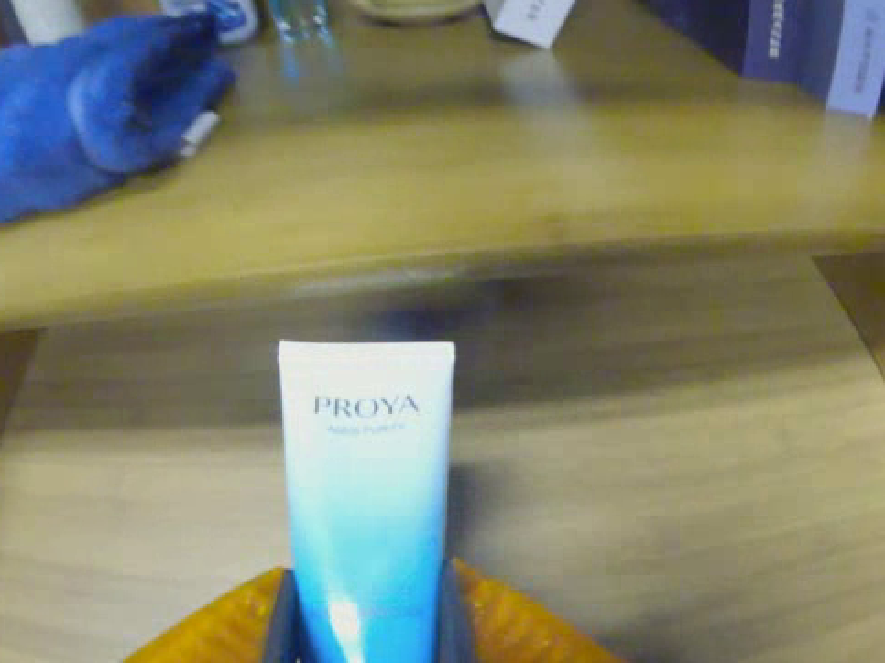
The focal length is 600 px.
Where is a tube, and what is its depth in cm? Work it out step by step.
Location: (363, 530)
Edge pixels: (292, 551), (444, 551)
Size in pixels = 444 − 292 = 152 px
True size ≈ 3.3 cm
Depth = focal length × true size / size in pixels = 600 × 3.3 / 152 = 13.0 cm
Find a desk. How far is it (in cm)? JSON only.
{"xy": [469, 198], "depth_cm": 18.8}
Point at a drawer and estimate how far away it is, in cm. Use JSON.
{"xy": [469, 491], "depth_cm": 24.1}
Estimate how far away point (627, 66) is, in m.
0.259
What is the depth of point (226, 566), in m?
0.232
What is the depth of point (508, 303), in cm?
30.5
